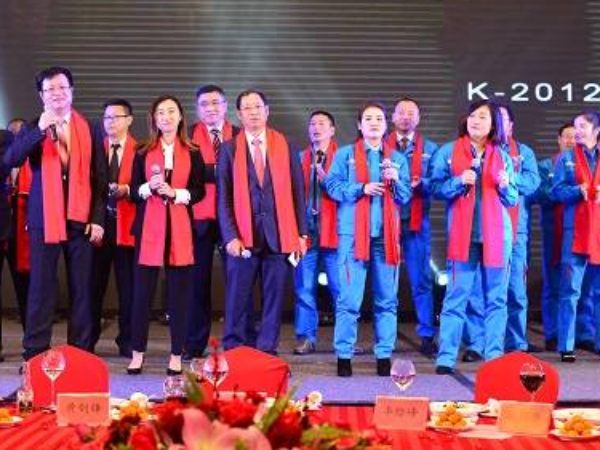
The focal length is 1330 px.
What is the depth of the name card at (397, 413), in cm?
463.3
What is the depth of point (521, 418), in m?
4.820
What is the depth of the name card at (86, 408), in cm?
463.0
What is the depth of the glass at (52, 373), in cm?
495.7
